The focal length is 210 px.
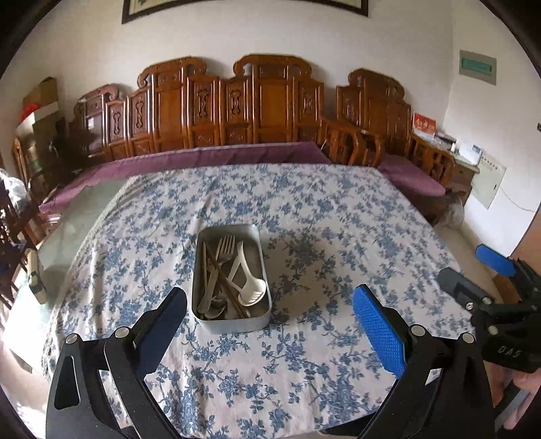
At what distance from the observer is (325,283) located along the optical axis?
1.257 feet

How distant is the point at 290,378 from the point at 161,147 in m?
1.494

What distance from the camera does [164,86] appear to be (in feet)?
3.363

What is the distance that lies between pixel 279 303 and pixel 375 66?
172.8cm

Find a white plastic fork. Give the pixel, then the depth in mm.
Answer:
(248, 290), 354 mm

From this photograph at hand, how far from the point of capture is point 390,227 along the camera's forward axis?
519 mm

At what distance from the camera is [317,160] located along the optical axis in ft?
3.626

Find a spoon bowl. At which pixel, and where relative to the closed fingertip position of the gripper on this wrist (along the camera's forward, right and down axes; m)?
(216, 305), offset (0.188, -0.088, 0.090)

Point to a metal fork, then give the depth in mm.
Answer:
(221, 256), 408 mm

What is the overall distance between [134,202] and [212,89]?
38.67 inches

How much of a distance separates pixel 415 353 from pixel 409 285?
1.346ft

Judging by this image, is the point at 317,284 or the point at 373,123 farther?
the point at 373,123

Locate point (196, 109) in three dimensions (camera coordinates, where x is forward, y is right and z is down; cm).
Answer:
(114.7, -48.4, -79.8)

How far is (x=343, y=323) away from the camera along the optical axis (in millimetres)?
318

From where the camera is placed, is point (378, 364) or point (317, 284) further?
point (317, 284)

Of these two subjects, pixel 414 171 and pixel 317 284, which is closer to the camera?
pixel 317 284

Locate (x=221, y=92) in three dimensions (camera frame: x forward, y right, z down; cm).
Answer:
(111.3, -31.4, -89.8)

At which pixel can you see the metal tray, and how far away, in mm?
(231, 320), 268 mm

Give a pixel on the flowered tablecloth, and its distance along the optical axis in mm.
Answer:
(338,236), 485 mm

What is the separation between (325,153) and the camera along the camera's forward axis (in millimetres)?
1177

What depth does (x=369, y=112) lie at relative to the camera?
1.239 meters

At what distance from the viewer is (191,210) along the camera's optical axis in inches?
21.46
